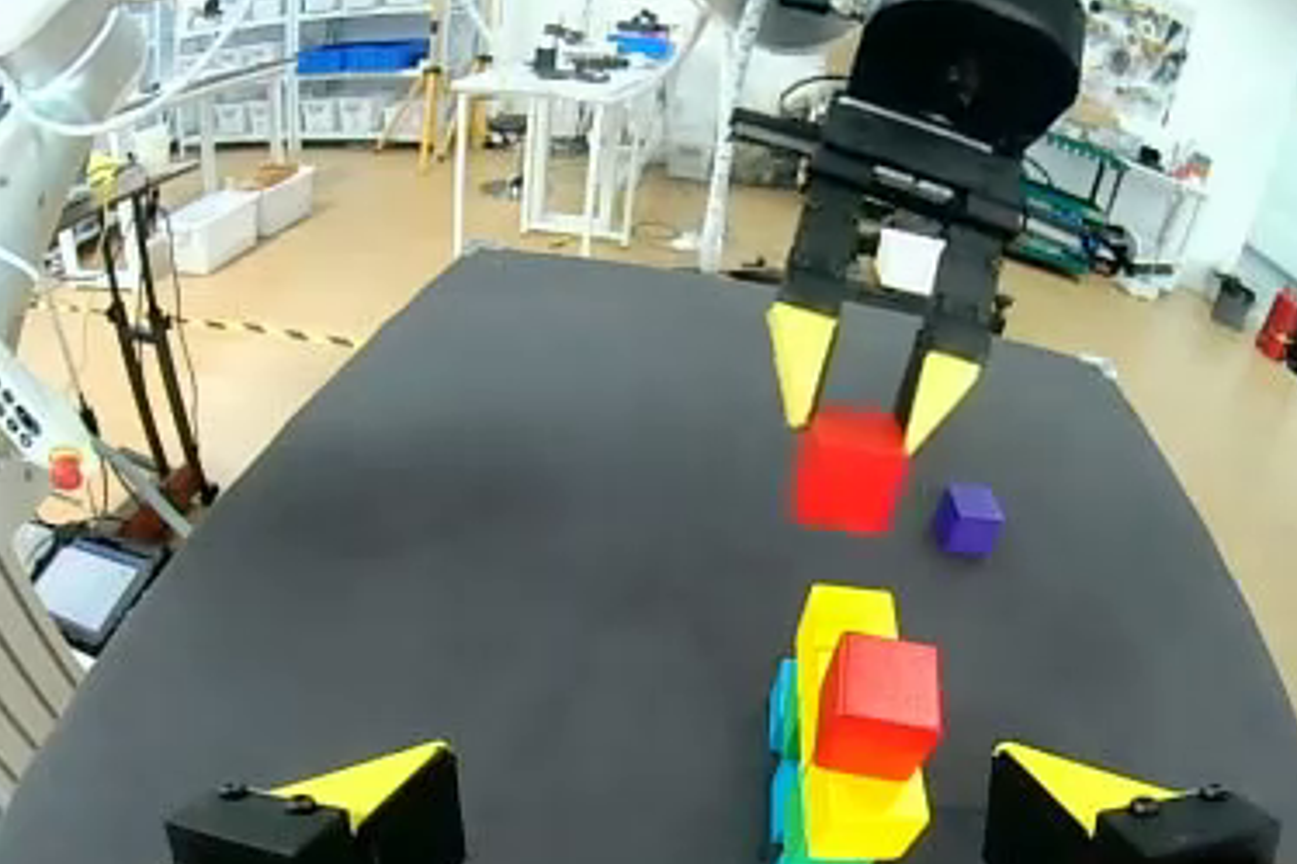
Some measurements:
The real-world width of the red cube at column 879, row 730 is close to 3.3 cm.
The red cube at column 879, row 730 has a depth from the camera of 18.9 cm.
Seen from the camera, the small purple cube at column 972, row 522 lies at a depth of 42.0 cm.
